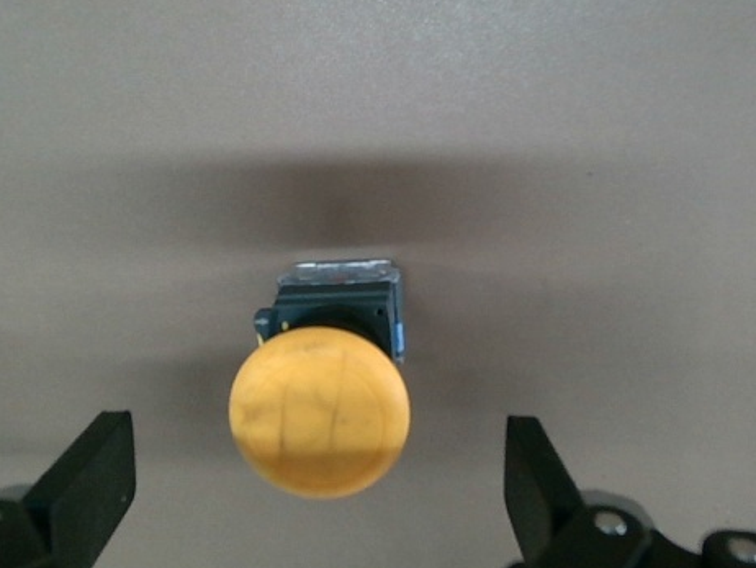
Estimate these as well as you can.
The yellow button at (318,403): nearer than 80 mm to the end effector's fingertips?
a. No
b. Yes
b.
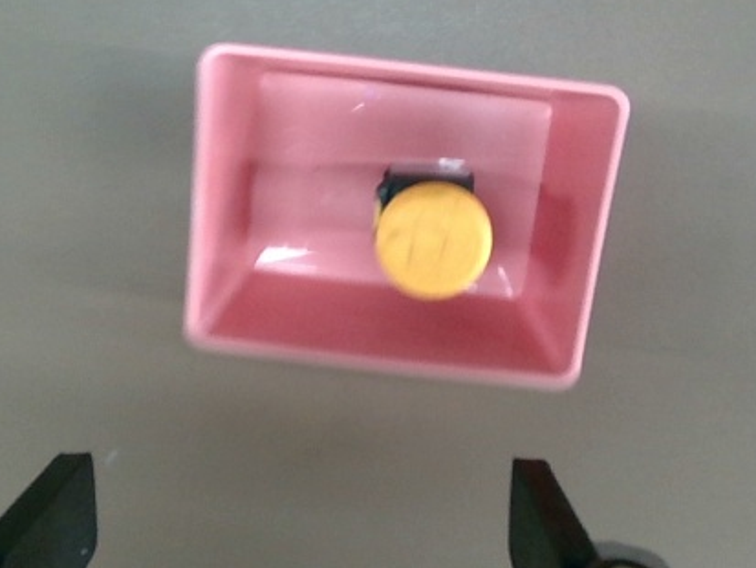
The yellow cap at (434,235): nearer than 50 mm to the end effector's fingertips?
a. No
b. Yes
a.
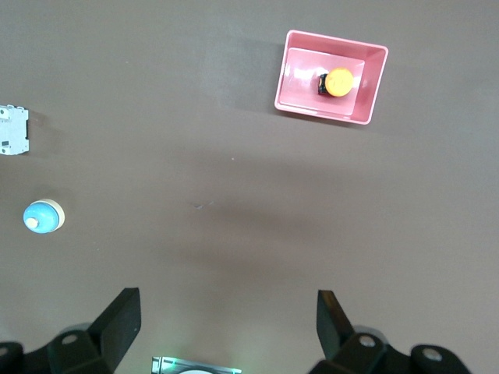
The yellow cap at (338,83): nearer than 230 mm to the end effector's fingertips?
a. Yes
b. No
b.
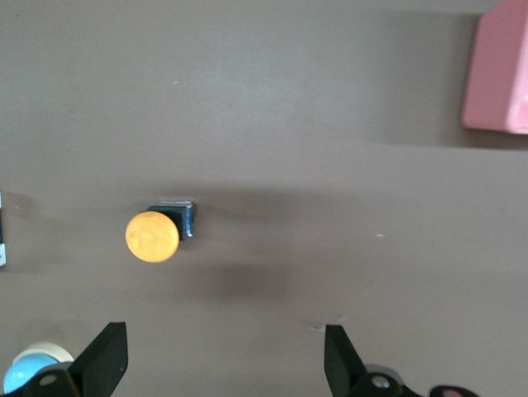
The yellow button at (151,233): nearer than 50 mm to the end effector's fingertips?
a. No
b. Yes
a.
